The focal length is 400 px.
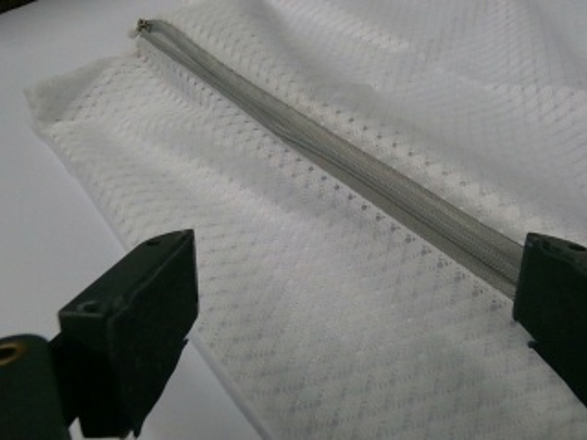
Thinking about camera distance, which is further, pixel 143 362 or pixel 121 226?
pixel 121 226

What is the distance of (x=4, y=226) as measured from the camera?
0.18 meters

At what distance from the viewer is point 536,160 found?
156mm

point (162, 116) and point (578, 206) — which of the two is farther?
point (162, 116)

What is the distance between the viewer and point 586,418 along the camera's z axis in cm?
10.1

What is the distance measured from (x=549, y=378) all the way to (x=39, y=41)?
342 millimetres

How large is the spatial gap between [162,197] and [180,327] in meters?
0.10

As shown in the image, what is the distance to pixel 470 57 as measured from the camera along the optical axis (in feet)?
0.67

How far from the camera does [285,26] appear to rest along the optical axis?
0.25 metres

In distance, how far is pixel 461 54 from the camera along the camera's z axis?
0.684ft

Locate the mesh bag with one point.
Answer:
(369, 275)

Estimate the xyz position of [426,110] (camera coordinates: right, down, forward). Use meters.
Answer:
(0.063, -0.051, 0.183)

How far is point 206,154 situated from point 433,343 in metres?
0.12

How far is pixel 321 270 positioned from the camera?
0.14 metres

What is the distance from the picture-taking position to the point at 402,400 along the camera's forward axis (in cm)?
11.1

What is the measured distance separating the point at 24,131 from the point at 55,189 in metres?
0.06

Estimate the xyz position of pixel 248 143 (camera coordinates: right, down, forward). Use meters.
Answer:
(-0.019, -0.033, 0.174)

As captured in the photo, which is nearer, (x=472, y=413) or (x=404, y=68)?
(x=472, y=413)
